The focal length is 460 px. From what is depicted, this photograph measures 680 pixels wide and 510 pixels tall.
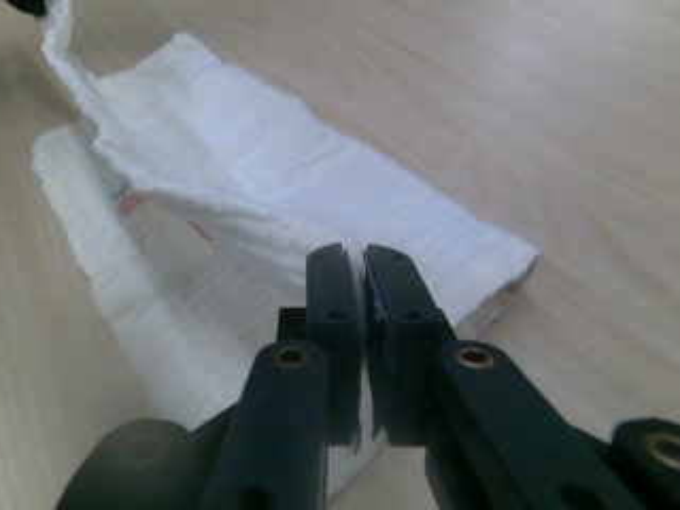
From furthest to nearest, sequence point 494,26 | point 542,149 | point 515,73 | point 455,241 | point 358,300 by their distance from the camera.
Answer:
point 494,26 → point 515,73 → point 542,149 → point 455,241 → point 358,300

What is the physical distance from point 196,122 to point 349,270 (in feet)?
0.68

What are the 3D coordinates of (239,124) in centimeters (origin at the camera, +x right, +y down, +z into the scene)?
(-5.7, -7.3, 25.5)

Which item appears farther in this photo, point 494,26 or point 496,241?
point 494,26

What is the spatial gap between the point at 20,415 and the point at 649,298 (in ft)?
0.82

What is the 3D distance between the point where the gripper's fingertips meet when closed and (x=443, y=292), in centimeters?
6.5

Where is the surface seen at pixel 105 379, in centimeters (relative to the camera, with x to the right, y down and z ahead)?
(-9.8, 5.2, 18.6)

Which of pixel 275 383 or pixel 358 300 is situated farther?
pixel 358 300

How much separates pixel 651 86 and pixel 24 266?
1.091 feet

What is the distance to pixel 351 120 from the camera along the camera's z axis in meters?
0.26

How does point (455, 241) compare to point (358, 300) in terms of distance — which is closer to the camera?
point (358, 300)

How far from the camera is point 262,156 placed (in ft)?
0.77

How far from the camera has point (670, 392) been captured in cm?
15.9

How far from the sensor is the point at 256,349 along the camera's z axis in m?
0.18

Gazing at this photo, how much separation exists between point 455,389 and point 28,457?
0.18m

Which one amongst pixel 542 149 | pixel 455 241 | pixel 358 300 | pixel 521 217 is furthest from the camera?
pixel 542 149

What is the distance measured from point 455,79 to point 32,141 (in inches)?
10.60

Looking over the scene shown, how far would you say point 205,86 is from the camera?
0.28m

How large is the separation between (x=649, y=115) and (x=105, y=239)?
275 mm

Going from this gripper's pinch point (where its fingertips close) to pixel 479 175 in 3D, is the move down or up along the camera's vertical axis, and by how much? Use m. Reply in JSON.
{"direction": "up", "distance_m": 0.044}

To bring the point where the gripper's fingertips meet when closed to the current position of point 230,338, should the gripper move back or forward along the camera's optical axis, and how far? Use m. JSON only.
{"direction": "forward", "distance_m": 0.075}

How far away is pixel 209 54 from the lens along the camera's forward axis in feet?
0.99

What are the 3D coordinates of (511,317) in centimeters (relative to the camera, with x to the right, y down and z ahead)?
(6.5, 2.4, 18.0)

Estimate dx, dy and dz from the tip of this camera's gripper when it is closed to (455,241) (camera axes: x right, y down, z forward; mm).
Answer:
(43, -12, 71)

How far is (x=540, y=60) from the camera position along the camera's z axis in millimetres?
262

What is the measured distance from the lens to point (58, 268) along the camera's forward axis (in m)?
0.23

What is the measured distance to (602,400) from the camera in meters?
0.16
